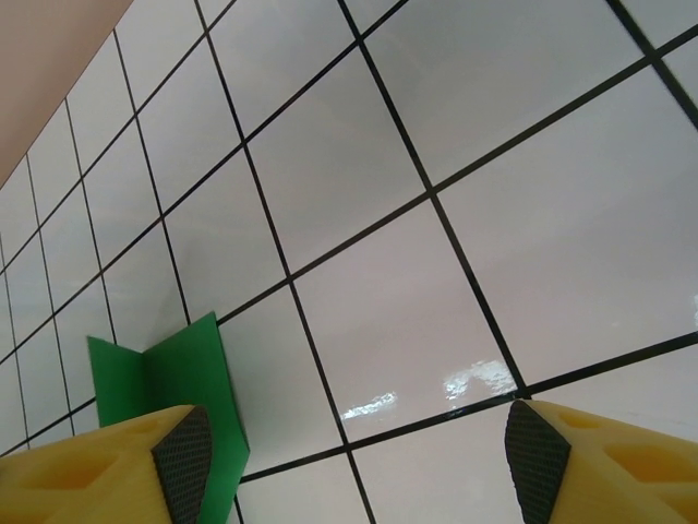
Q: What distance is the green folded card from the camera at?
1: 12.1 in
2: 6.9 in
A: 1
